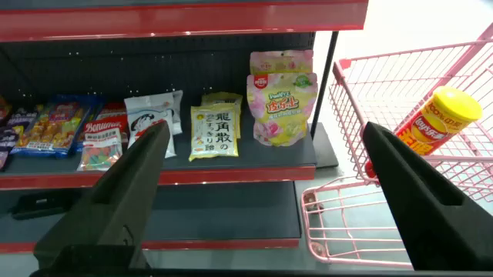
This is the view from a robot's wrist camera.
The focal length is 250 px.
Does the width of the pale yellow pouch at x=214, y=143 exceed 20 centimetres?
no

Identify whichever of the pale yellow pouch at x=214, y=143 and the lid lies farther from the camera. Tell me briefly.
The pale yellow pouch is further away.

